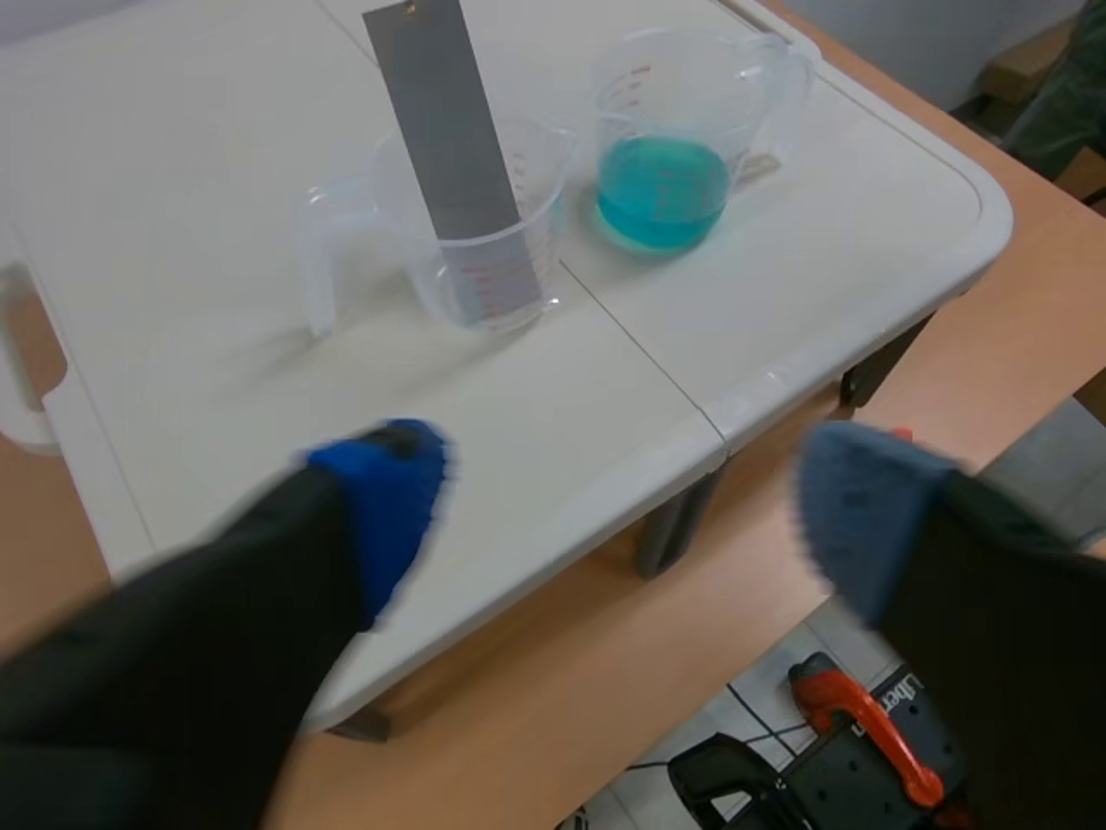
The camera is 0.301 metres above the tabletop.
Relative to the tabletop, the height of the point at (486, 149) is 0.074 metres.
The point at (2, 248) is 0.000 metres above the tabletop.
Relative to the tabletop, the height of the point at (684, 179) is 0.050 metres.
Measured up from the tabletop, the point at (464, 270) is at 0.047 metres.
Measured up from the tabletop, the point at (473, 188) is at 0.061 metres.
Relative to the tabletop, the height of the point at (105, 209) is 0.000 metres.
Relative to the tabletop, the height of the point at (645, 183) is 0.044 metres.
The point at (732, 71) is 0.066 metres above the tabletop.
